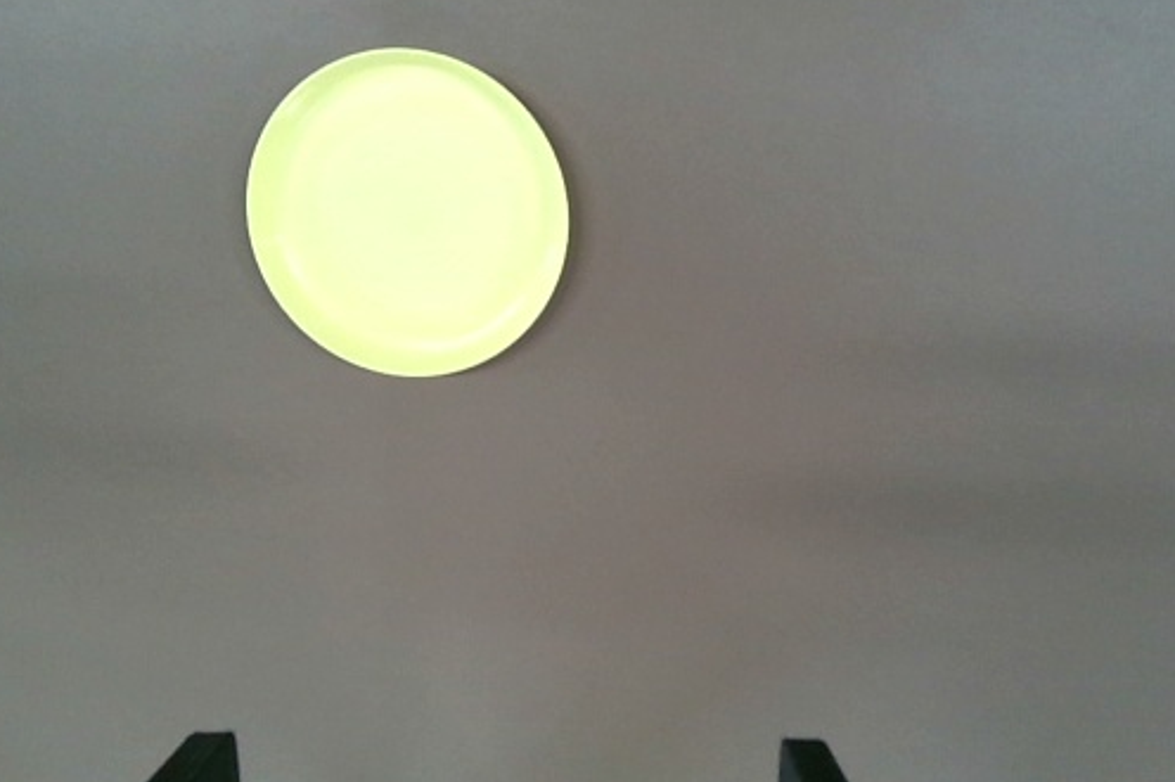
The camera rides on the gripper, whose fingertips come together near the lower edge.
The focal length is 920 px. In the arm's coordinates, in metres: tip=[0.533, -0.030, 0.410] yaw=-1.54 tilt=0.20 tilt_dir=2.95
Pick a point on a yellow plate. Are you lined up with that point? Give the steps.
Yellow plate: pixel (408, 214)
Going straight down, the gripper lands at: (583, 315)
Gap right in the image ~ -0.103 m
Gap up in the image ~ 0.062 m
Image right, in the arm's axes = (cos(yaw), sin(yaw)) = (cos(-1.54), sin(-1.54)) = (0.031, -1.000)
Image up, in the arm's axes = (-sin(yaw), cos(yaw)) = (1.000, 0.031)
Move = gap right * image right + gap up * image up = -0.103 * (0.031, -1.000) + 0.062 * (1.000, 0.031) = (0.059, 0.105) m
Goal = tip + move = (0.533, -0.030) + (0.059, 0.105) = (0.592, 0.075) m
Distance to move = sqrt(0.059**2 + 0.105**2) = 0.120 m
Lined up (within 0.02 m)? 0.120 >= 0.02, so no
